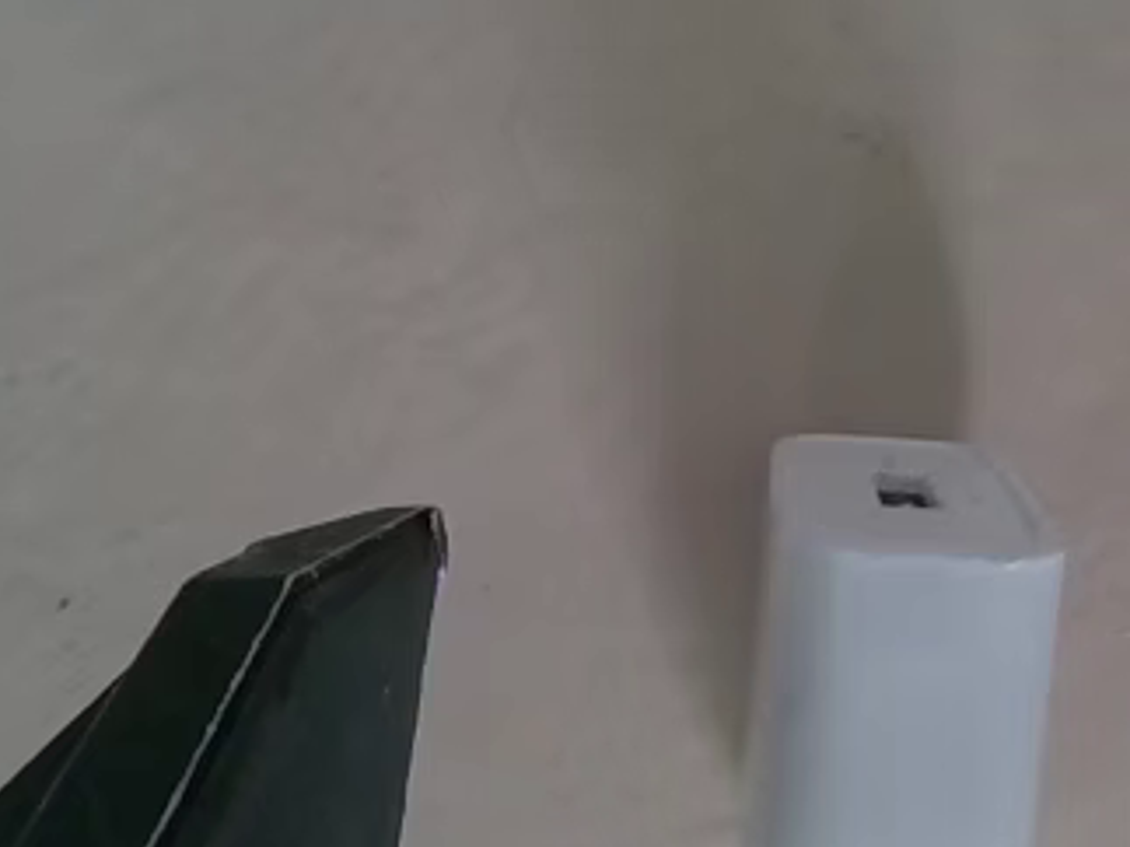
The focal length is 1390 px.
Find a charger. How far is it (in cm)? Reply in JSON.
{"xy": [890, 764], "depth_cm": 11.7}
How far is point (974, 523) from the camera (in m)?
0.122
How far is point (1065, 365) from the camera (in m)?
0.148
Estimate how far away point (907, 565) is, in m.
0.113
